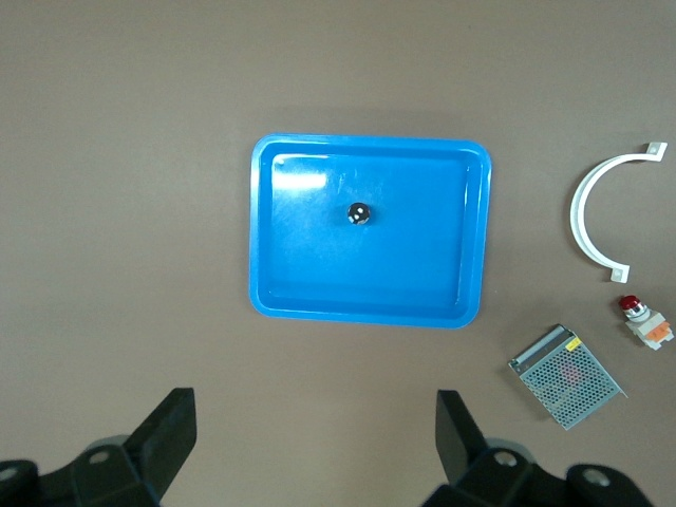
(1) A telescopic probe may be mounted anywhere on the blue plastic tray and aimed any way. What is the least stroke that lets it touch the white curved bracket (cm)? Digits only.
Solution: 11.9
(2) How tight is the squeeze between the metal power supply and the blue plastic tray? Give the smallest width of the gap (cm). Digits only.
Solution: 9.4
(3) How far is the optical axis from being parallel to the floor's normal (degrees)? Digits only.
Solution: 8
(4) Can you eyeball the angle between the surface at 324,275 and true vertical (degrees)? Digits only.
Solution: 90
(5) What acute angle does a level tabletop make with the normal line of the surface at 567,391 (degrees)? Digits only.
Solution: 88
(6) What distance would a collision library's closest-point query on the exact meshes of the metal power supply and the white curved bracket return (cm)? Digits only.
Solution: 9.1
